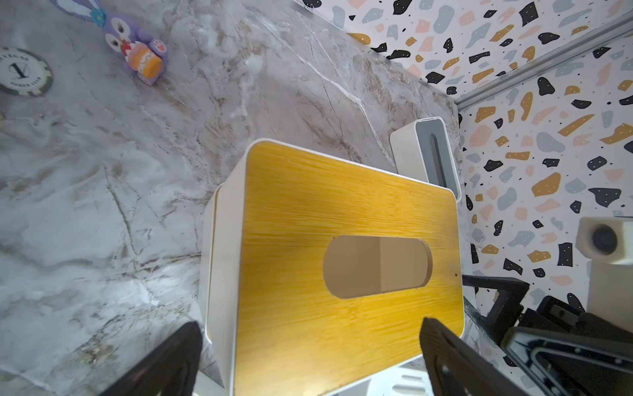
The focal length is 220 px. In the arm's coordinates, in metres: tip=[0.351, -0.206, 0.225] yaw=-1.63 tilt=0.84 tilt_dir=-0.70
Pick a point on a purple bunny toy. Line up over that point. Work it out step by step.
Purple bunny toy: pixel (136, 51)
Going straight down, the gripper lands at: (290, 319)
Gap right in the image ≈ -0.095 m
Gap up in the image ≈ 0.213 m
Image right, in the arm's axes = (cos(yaw), sin(yaw)) = (cos(-1.63), sin(-1.63)) = (-0.059, -0.998)
Image up, in the arm's axes = (-sin(yaw), cos(yaw)) = (0.998, -0.059)
Move = gap right · image right + gap up · image up = -0.095 · (-0.059, -0.998) + 0.213 · (0.998, -0.059) = (0.218, 0.082) m
Goal = tip + move = (0.351, -0.206) + (0.218, 0.082) = (0.569, -0.124) m
Distance to move = √(0.218² + 0.082²) = 0.233 m
Lined up before moving (within 0.02 m)? 0.233 ≥ 0.02, so no
